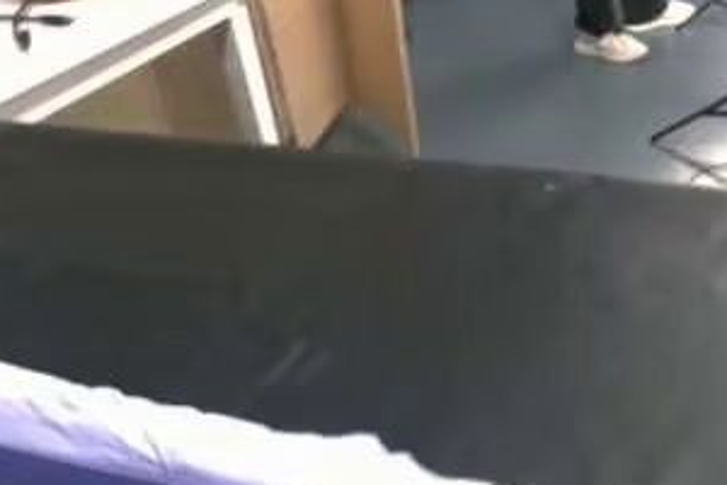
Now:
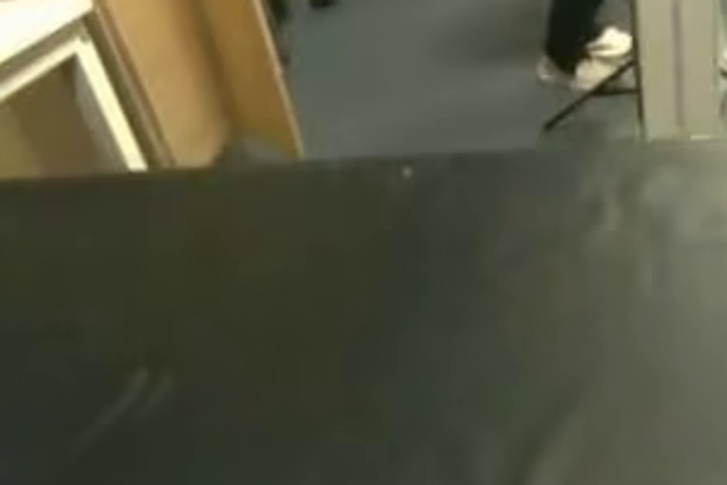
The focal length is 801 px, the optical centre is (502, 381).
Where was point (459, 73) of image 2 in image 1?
[575, 74]
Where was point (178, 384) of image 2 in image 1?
[329, 357]
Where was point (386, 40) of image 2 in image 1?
[508, 31]
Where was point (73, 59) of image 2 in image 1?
[228, 22]
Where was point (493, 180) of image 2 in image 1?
[630, 208]
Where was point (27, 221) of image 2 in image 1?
[194, 181]
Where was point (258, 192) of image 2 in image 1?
[407, 185]
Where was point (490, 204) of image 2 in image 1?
[626, 231]
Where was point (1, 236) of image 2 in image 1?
[170, 191]
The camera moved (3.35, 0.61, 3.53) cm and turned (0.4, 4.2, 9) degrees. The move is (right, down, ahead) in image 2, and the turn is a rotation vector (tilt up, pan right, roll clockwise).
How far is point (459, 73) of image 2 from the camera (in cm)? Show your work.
Match in image 1: (575, 74)
Lens distortion: small
With the camera's turn undone = (575, 74) rotated by (-0.4, -4.2, -9) degrees = (468, 78)
Shift in x = 468 - 459 = 9 px, too small to triangulate
Depth: about 289.4 cm
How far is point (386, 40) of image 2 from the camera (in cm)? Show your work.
Match in image 1: (508, 31)
Lens distortion: small
With the camera's turn undone = (508, 31) rotated by (-0.4, -4.2, -9) degrees = (395, 44)
Shift in x = 395 - 386 = 9 px, too small to triangulate
Depth: about 332.0 cm
